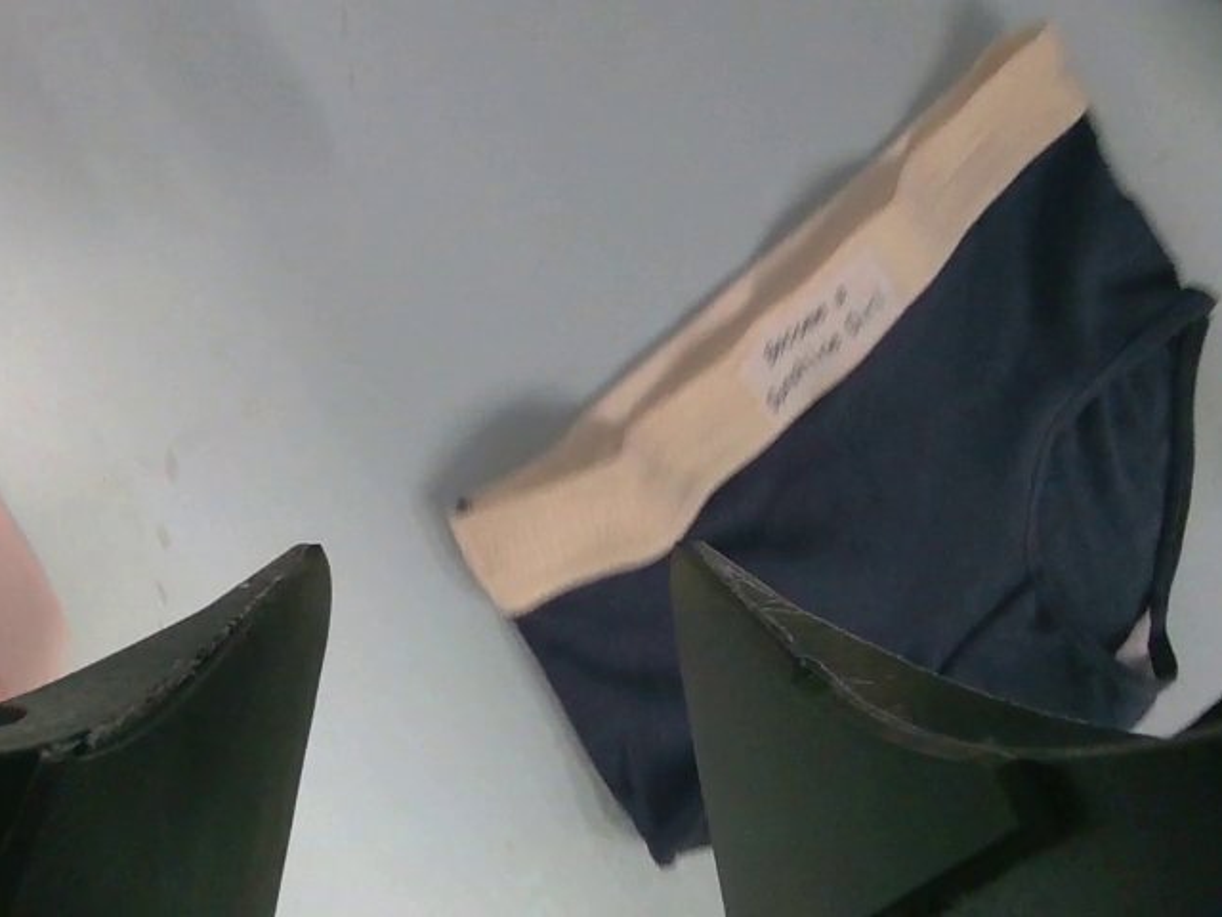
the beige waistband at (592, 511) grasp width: 5 centimetres
